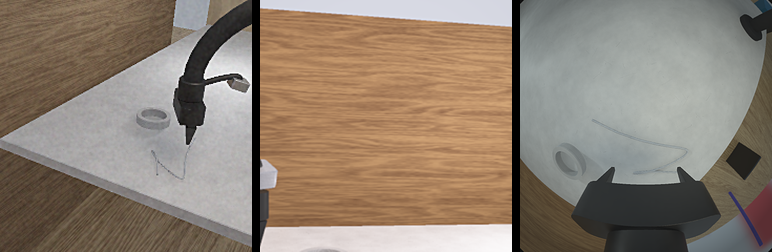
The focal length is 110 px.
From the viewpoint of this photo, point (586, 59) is 17 cm away.
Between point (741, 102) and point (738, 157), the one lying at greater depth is point (738, 157).
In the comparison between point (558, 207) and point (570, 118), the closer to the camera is point (570, 118).
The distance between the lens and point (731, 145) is 108 cm.
